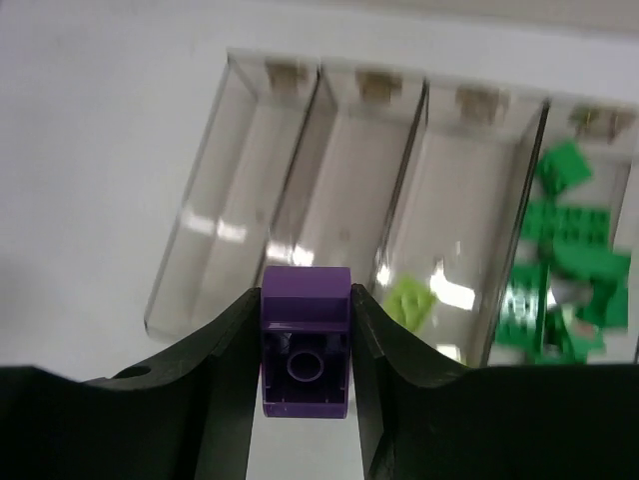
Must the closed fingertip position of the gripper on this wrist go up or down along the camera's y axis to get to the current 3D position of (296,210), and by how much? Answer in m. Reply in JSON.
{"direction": "up", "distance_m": 0.047}

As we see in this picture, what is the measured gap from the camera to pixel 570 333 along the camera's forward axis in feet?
0.830

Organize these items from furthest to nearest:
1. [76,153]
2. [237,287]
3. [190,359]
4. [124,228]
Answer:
[76,153] > [124,228] > [237,287] > [190,359]

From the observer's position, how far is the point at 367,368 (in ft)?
0.285

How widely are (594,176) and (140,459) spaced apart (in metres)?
0.342

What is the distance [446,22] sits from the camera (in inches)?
13.42

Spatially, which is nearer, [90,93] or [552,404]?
[552,404]

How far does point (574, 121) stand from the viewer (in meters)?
0.273

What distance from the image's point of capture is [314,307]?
0.434 ft

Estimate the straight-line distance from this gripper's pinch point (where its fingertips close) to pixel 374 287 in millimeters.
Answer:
168

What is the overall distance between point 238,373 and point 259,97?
1.065 feet

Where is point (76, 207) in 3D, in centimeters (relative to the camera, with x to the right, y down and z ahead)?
(-25.2, -3.6, 40.1)

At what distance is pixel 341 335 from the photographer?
0.134m

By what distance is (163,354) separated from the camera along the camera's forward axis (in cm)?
8.6

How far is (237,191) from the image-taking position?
36.2 centimetres

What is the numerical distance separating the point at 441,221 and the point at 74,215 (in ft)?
1.180

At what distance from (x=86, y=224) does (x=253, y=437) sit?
0.265 metres

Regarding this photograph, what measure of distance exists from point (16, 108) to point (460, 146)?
483 mm

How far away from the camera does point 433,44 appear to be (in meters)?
0.341

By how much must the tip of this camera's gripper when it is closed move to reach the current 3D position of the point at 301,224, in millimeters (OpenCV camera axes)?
(-13, -35, 193)

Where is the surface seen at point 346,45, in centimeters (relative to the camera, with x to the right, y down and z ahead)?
(2.3, -18.1, 36.0)

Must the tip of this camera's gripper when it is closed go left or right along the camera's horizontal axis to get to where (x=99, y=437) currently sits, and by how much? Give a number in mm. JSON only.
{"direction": "left", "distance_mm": 20}

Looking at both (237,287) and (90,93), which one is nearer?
(237,287)

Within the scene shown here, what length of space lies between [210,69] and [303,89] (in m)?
0.118

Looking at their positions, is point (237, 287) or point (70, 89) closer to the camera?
point (237, 287)

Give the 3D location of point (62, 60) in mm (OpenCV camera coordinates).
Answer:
(-293, -206, 440)

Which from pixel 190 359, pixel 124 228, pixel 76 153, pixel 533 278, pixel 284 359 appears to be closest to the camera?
pixel 190 359
